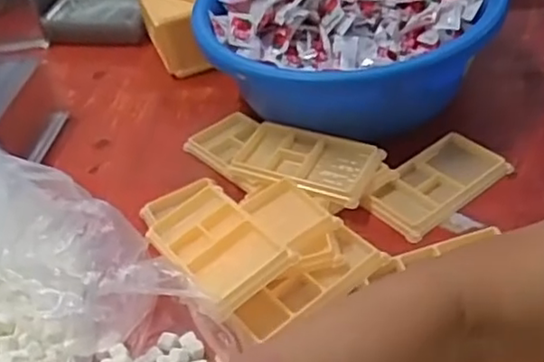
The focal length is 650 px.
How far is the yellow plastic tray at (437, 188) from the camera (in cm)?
62.8
